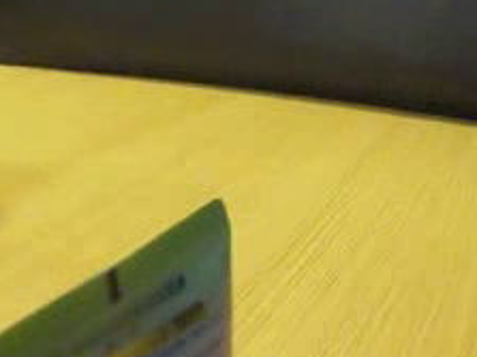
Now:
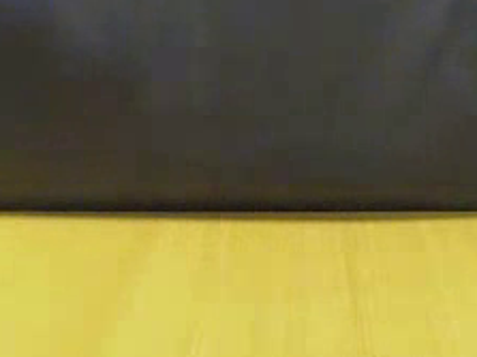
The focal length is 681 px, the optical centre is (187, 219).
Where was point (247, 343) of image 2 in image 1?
[231, 159]
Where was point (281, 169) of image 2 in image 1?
[345, 54]
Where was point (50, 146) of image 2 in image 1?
[151, 13]
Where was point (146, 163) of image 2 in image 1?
[228, 36]
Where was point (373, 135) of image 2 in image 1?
[434, 31]
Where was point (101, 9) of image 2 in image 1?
out of view
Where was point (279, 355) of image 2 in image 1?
[252, 170]
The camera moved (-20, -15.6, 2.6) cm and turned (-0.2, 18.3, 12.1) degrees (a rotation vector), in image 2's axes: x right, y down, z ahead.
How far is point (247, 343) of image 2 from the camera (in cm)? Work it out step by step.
Same point in image 1: (231, 159)
Lens distortion: too large to triangulate
Estimated depth ≈ 52.2 cm
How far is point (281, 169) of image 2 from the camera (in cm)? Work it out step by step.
Same point in image 1: (345, 54)
Lens distortion: too large to triangulate
Estimated depth ≈ 69.5 cm
